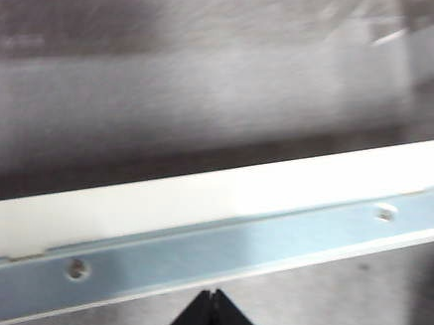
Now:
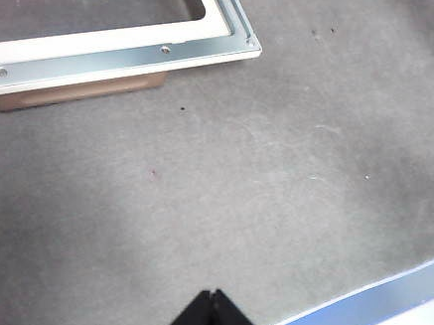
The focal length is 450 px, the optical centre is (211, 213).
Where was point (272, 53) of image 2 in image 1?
out of view
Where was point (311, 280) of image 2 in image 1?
out of view
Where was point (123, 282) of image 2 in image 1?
out of view
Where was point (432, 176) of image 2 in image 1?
out of view
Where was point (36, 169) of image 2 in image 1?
out of view
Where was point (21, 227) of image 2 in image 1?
out of view
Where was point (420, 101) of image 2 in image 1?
out of view
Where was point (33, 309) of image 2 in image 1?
out of view
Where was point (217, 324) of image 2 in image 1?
on the gripper
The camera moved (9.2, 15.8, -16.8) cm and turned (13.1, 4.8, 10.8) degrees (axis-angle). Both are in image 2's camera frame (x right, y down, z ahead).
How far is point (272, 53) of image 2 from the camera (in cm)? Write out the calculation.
In image 1: out of view, so can't triangulate
Depth by eye ≈ 44.0 cm
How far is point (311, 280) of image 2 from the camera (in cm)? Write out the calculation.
In image 1: out of view, so can't triangulate
Depth by eye ≈ 36.9 cm
